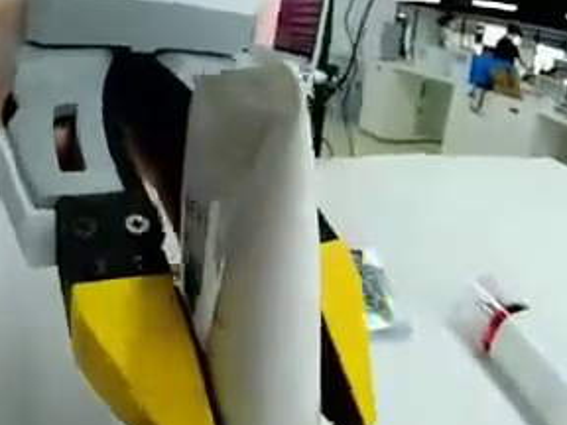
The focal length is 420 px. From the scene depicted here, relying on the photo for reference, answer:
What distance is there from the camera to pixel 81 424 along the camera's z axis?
19.6 cm

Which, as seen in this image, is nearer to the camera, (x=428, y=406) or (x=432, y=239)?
(x=428, y=406)

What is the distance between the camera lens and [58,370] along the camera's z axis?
0.23 m

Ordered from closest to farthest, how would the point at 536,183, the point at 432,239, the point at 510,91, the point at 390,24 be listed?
1. the point at 432,239
2. the point at 536,183
3. the point at 510,91
4. the point at 390,24

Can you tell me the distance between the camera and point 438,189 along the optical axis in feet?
1.98

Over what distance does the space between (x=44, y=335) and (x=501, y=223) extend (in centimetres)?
54.0

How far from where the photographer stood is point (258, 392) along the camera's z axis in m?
0.07

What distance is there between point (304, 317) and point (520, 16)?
630.5cm

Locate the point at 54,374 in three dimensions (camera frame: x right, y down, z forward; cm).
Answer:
(-15.0, 10.4, 22.7)

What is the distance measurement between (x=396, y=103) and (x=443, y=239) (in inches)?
142.76

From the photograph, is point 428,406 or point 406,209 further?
point 406,209

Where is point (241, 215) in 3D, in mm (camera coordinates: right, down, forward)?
(-7, 0, 70)

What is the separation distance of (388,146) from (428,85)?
2.368 feet

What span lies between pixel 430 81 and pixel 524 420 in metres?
3.80

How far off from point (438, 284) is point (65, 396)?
320 mm

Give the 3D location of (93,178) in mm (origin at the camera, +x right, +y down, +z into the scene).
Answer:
(-47, -9, 95)

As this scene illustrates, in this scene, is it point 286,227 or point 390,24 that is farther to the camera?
point 390,24

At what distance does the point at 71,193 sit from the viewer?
8.9 cm

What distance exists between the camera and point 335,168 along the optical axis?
642 mm

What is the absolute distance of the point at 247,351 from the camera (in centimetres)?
7.2

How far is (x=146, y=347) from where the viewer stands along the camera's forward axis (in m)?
0.08

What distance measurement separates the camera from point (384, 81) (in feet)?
12.14

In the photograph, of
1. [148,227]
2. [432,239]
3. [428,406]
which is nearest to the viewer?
[148,227]
